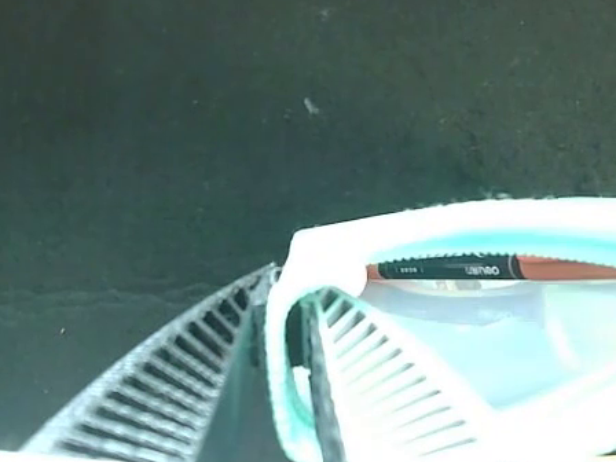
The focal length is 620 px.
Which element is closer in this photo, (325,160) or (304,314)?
(304,314)

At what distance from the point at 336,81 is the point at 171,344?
0.583 ft

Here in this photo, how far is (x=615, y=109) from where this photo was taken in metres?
0.262

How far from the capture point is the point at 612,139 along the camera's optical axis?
0.862 feet

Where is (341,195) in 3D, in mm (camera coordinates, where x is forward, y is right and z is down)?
(270, 15, -15)

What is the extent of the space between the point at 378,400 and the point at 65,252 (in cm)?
21.1

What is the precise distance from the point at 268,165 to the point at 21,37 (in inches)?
4.87

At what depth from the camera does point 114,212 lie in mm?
276

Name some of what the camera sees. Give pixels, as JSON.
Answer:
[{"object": "pouch", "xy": [448, 228]}, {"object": "pen", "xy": [505, 270]}]

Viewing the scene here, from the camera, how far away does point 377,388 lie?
4.09 inches

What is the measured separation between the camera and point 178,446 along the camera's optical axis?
0.095 m

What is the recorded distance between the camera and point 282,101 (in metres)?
0.272

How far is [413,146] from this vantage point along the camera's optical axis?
0.877ft

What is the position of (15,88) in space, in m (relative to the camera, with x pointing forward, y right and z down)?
(0.278, -0.129, -0.063)

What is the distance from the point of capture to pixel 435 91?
26.7 cm

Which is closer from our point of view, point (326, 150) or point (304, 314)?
point (304, 314)

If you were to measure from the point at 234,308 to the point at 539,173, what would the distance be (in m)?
0.176
